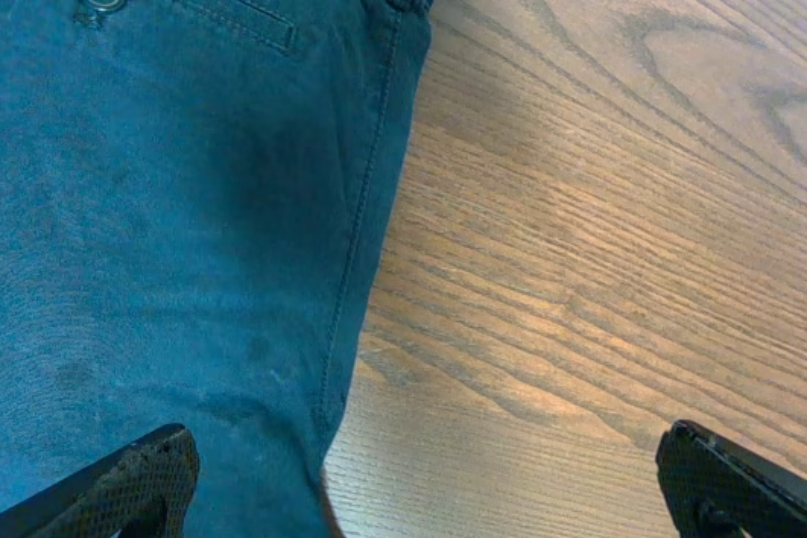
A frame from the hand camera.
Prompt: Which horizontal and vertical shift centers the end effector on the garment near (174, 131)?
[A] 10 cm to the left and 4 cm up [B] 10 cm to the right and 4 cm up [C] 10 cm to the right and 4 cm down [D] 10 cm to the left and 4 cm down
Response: A

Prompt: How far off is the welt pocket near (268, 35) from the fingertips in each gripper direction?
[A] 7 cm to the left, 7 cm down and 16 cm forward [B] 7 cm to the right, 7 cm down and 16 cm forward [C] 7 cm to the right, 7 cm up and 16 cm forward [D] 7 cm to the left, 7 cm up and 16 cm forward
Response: D

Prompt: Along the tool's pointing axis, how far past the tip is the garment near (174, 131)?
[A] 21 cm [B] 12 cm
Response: B

